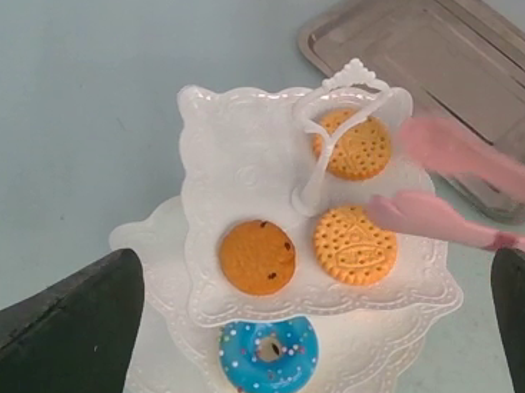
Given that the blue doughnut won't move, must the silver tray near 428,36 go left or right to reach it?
Left
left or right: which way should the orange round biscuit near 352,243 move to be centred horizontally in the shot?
Left
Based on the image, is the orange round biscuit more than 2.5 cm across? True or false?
True
